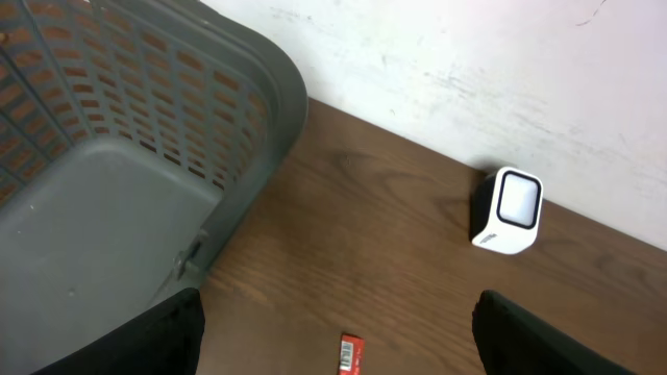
[request] how much further forward from the jaw tips to the grey basket located at (x=153, y=99)
Tell me briefly.
[reply] Roughly 30.9 centimetres.
[request] Give the horizontal offset in the image from the fingertips to the grey basket located at (x=153, y=99). Tell me briefly.
[reply] I'd say 20.4 centimetres left.
